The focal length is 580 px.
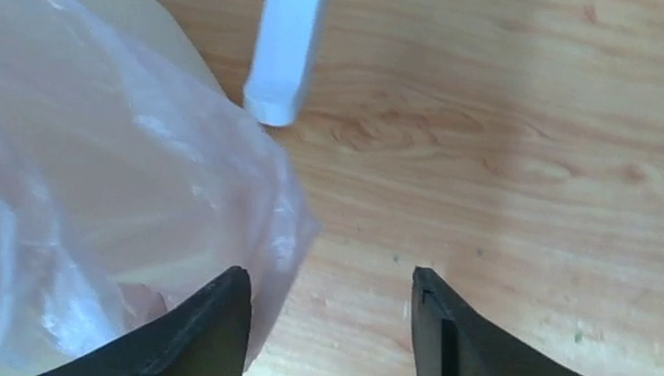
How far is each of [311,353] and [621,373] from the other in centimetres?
16.8

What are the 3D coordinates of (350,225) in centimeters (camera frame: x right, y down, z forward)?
(1.1, 2.1, 33.0)

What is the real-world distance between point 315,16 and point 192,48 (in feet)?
0.25

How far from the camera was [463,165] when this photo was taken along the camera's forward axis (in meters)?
0.31

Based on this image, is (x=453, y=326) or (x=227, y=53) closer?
(x=453, y=326)

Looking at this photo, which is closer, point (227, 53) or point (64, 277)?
point (64, 277)

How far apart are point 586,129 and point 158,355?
26.2 cm

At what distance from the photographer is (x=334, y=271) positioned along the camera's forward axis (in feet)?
1.10

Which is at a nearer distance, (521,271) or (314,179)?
(521,271)

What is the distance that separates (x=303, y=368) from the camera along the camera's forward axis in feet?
1.12

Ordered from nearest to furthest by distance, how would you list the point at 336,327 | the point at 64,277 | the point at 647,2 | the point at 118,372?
the point at 118,372 < the point at 64,277 < the point at 647,2 < the point at 336,327

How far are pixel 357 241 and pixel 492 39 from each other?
0.13 meters

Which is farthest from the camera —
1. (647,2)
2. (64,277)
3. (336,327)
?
(336,327)

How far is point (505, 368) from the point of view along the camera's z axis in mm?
81

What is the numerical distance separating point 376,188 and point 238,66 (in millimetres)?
110

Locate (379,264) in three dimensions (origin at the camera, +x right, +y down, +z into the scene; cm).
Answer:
(2.7, 4.3, 32.6)

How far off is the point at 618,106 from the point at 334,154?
0.15m

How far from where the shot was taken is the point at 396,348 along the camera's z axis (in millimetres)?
325

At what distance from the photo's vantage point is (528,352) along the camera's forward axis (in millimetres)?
90

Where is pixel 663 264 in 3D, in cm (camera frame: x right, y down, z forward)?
(16.6, 3.8, 28.3)

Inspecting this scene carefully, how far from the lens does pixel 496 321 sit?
0.31m

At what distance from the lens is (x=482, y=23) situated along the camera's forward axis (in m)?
0.31

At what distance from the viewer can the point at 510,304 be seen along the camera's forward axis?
0.31 meters
